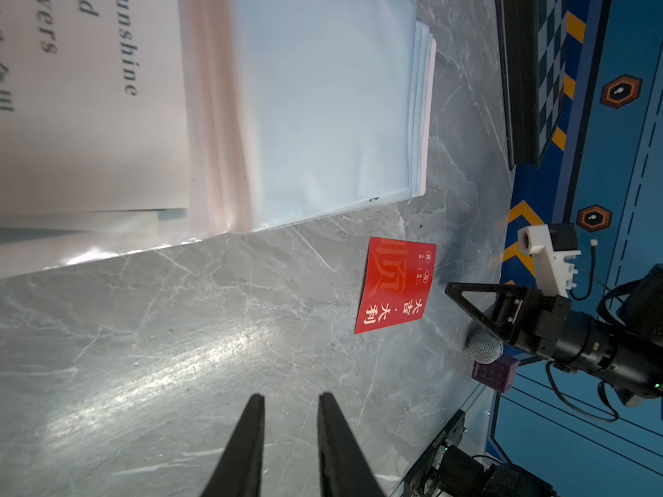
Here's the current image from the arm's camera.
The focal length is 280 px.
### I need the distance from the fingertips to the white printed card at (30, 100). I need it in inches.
5.4 in

